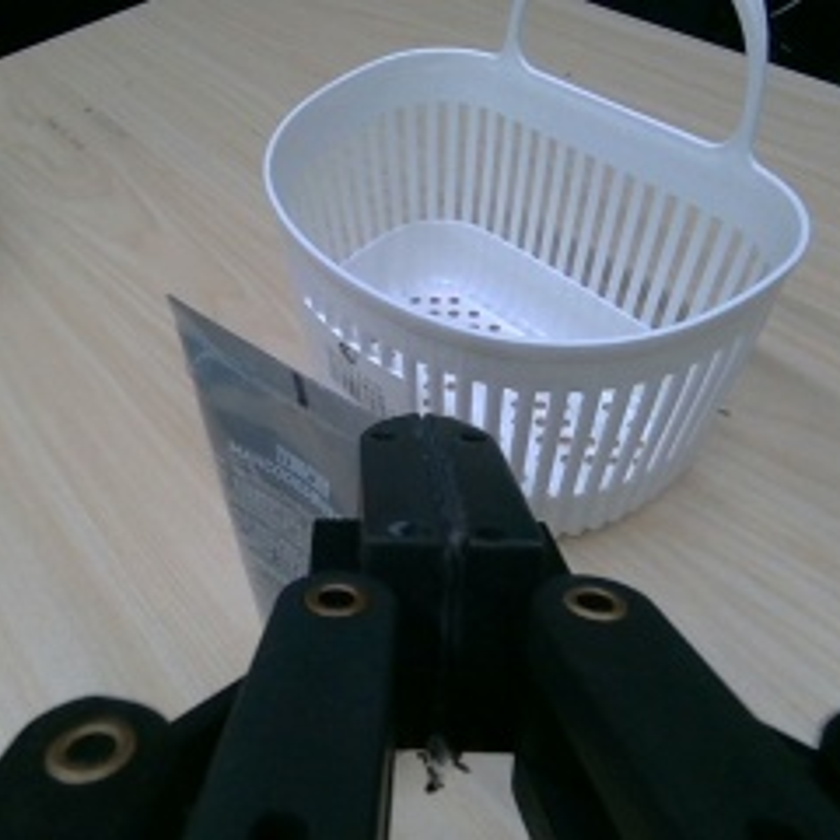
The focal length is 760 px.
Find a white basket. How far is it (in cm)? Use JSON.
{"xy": [722, 341], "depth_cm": 19.1}
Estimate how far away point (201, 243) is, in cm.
38.2
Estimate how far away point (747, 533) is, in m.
0.252
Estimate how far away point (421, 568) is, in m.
0.079
